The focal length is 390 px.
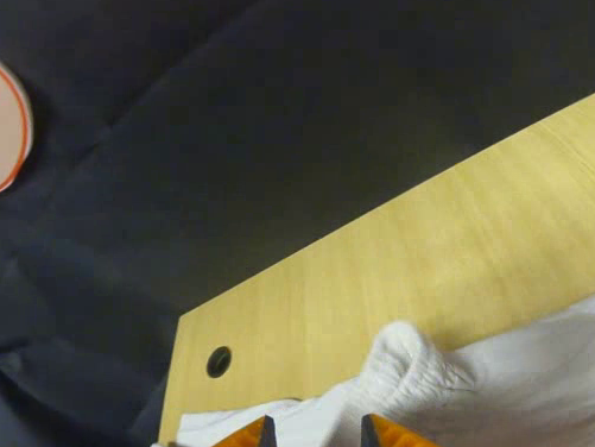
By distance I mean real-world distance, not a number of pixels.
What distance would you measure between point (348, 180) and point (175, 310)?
36.0 cm

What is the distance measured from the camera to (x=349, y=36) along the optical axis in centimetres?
26.6

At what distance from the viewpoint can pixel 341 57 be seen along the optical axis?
0.28 m

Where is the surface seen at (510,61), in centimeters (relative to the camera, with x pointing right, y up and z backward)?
(19.3, 17.6, -28.3)

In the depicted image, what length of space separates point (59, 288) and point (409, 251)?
493 millimetres

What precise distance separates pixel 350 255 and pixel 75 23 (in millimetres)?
408

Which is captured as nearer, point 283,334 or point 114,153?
point 114,153

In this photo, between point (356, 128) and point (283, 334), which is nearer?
point (356, 128)

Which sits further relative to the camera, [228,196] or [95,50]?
[228,196]

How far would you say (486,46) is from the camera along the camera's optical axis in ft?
0.90

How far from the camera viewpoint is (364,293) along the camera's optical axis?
417 millimetres

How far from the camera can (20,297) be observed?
47.7 centimetres

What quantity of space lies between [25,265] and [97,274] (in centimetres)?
11.9

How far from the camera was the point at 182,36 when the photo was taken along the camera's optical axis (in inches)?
9.89

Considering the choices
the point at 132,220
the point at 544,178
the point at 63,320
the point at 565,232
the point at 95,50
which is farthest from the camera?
the point at 63,320

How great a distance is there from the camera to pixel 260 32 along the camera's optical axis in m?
0.26

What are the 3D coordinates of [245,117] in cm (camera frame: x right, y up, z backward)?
(-4.5, 10.6, -31.9)

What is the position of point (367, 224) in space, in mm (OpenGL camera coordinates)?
(88, 0, -473)

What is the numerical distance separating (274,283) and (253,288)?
0.137ft

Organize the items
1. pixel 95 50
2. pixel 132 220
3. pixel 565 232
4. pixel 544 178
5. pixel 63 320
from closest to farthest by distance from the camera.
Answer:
pixel 95 50, pixel 565 232, pixel 544 178, pixel 132 220, pixel 63 320

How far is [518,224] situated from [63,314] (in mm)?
655

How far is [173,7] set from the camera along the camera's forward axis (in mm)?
230

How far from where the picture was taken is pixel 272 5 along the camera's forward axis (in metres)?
0.24
